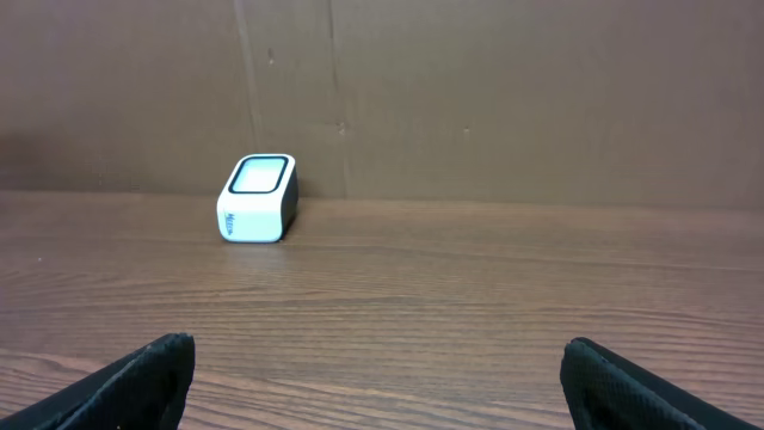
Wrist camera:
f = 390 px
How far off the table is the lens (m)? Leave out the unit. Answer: 0.255
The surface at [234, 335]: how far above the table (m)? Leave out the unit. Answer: 0.000
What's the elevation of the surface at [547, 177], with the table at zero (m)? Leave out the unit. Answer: 0.045
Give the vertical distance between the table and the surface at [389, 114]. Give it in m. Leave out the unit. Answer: 0.139
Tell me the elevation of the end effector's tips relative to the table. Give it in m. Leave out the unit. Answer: 0.184
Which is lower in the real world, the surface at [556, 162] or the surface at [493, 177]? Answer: surface at [493, 177]
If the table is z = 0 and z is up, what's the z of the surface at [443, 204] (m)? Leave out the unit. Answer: 0.000
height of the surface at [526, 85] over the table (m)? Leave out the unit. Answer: 0.180
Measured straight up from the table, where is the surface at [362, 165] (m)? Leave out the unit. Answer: 0.058
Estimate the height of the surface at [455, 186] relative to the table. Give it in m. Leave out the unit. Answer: 0.026
